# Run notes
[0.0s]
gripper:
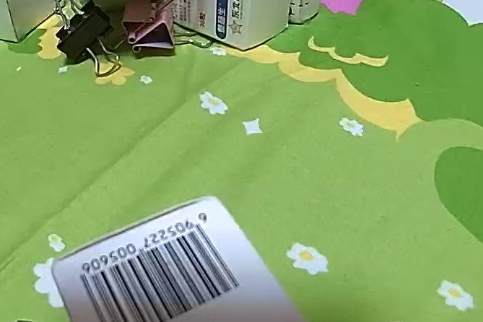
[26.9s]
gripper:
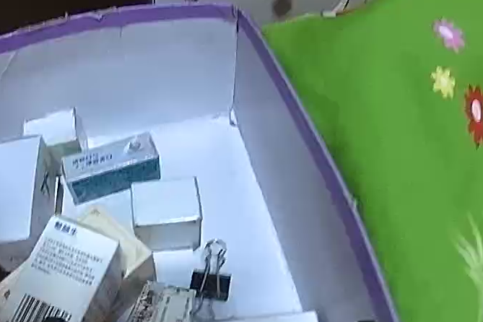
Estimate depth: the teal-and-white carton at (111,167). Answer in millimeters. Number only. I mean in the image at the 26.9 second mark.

313

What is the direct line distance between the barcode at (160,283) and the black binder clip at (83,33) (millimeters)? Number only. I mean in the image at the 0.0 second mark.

152

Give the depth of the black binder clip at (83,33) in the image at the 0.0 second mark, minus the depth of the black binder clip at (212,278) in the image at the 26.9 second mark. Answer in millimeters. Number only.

-99

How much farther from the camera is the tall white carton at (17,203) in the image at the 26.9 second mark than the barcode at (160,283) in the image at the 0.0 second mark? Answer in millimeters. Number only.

181

